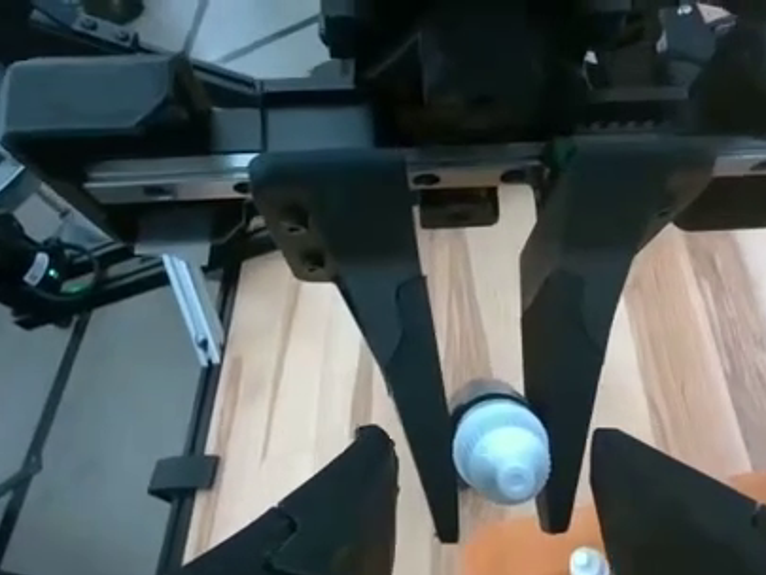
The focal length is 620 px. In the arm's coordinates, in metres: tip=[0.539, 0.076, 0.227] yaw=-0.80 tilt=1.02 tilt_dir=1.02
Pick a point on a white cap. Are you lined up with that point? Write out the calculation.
White cap: pixel (500, 443)
Where the gripper would land if lowered straight down: (497, 450)
Error right in the picture ≈ 0.001 m
Error up in the picture ≈ 0.000 m
Picture right, in the arm's axes = (cos(yaw), sin(yaw)) = (cos(-0.80), sin(-0.80)) = (0.697, -0.717)
Picture up, in the arm's axes = (-sin(yaw), cos(yaw)) = (0.717, 0.697)
Move = error right × picture right + error up × picture up = 0.001 × (0.697, -0.717) + 0.000 × (0.717, 0.697) = (0.001, -0.001) m
Goal = tip + move = (0.539, 0.076) + (0.001, -0.001) = (0.540, 0.075) m
Length of the move = √(0.001² + (-0.001)²) = 0.001 m
Lined up (within 0.02 m)? 0.001 < 0.02, so yes
